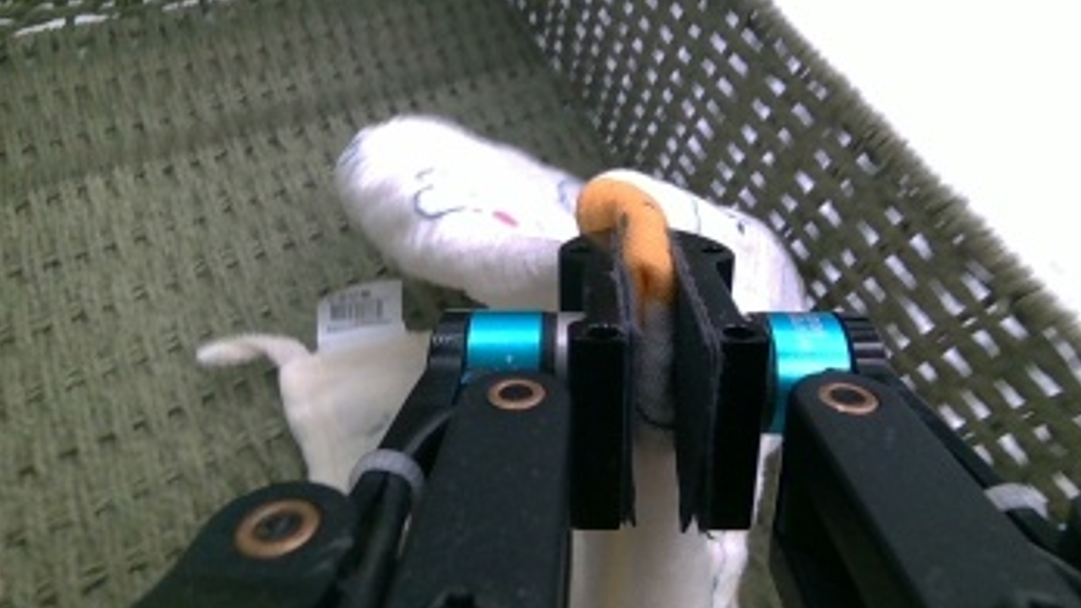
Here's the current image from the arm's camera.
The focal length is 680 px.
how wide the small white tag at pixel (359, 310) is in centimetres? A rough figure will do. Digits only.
3
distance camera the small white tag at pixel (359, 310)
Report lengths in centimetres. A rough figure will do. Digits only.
24
